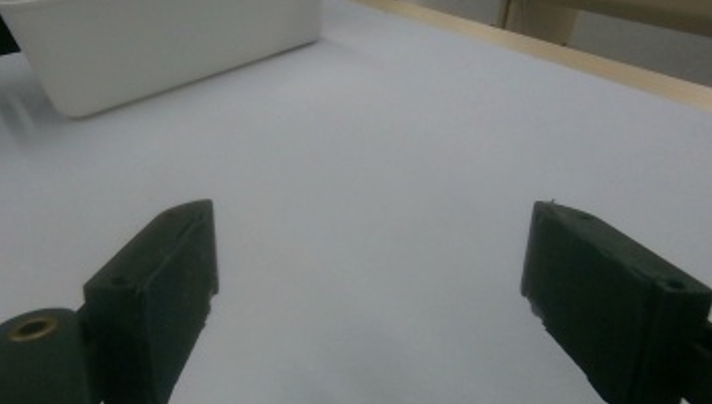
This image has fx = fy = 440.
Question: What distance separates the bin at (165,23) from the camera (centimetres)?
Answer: 34

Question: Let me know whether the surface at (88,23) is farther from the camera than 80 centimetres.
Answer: No.

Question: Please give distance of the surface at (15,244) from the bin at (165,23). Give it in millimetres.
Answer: 201

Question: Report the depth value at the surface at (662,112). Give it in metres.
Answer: 0.34

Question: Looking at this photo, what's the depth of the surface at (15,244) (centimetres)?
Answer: 24

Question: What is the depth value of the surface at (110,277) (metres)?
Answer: 0.06

